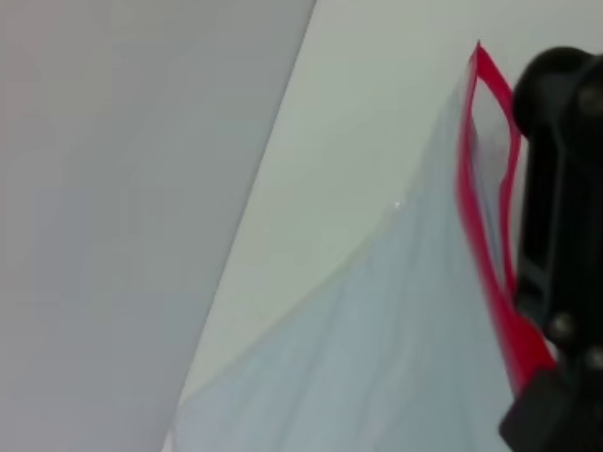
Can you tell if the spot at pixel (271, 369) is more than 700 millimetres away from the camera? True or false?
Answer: false
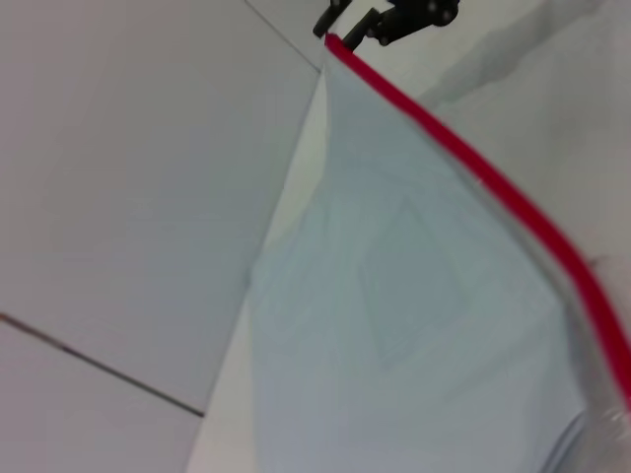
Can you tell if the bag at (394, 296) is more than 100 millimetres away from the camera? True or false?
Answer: true
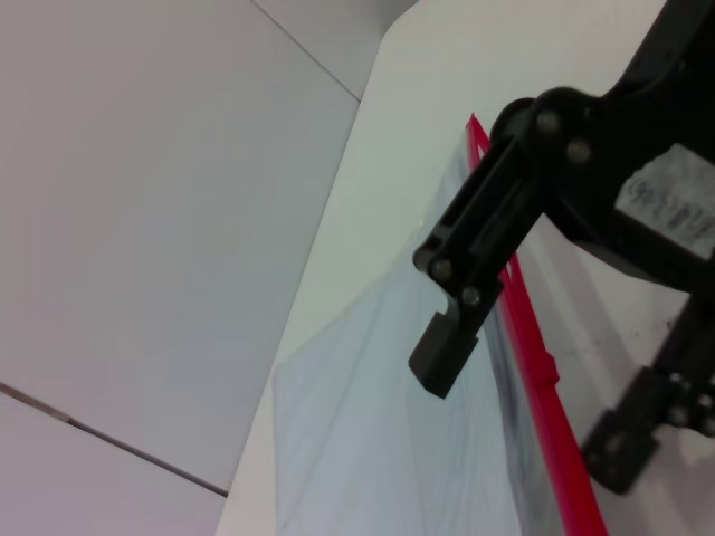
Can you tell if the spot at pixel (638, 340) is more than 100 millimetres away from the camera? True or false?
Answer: true
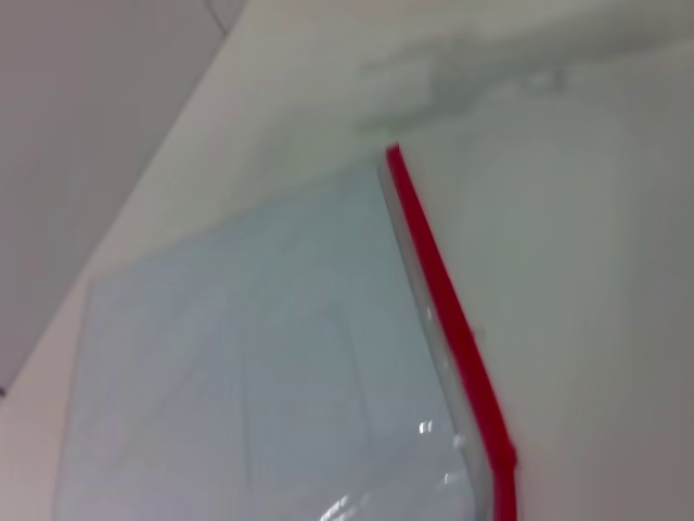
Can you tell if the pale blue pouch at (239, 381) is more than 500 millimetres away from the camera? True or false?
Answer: false
